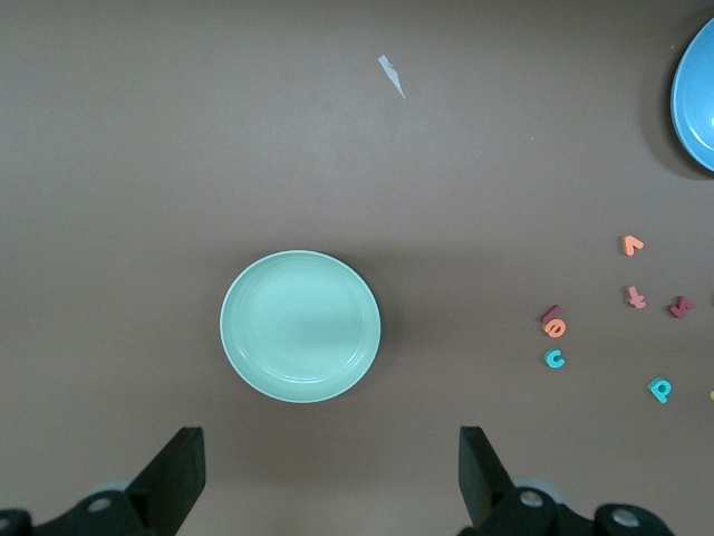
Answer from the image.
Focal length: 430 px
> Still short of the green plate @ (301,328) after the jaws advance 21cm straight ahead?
yep
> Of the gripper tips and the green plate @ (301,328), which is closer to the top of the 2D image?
the green plate @ (301,328)
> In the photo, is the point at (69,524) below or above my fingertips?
below
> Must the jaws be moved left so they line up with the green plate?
yep
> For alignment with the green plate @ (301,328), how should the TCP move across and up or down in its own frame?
6.5cm to the left; 4.3cm down
